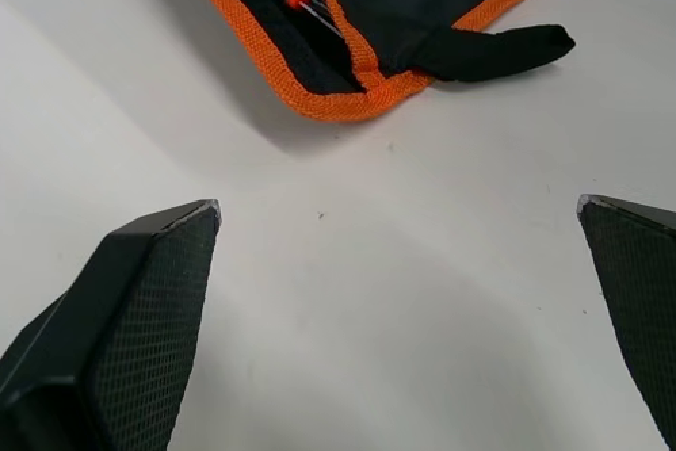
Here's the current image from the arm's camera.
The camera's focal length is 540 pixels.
the small black strap located at (468, 56) z distance from camera: 18.6 centimetres.
the small black strap located at (468, 56) width, estimated: 1.6 centimetres.
the small black strap located at (468, 56) major axis length: 5.6 centimetres.
